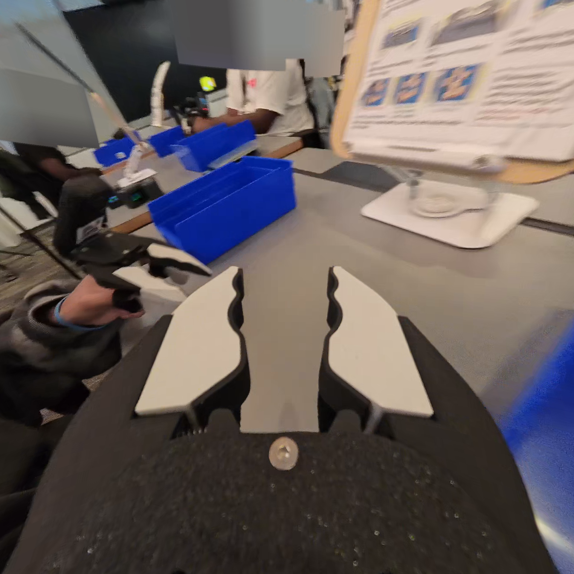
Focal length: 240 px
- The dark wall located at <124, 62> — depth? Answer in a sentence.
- I'd say 284.6 cm.
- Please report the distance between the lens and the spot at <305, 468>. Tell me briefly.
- About 4.7 cm.
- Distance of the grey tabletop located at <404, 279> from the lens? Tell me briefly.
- Depth: 33.5 cm.
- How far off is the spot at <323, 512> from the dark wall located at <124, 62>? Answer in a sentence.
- They're about 433.9 cm apart.
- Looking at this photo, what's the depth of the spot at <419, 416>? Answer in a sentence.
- It's about 6.0 cm away.
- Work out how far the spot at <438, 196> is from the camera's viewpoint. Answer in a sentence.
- I'd estimate 43.7 cm.
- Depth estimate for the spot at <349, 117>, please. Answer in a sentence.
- The spot at <349, 117> sits about 39.3 cm away.
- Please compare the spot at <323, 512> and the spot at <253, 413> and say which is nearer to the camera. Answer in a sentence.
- The spot at <323, 512> is closer to the camera.
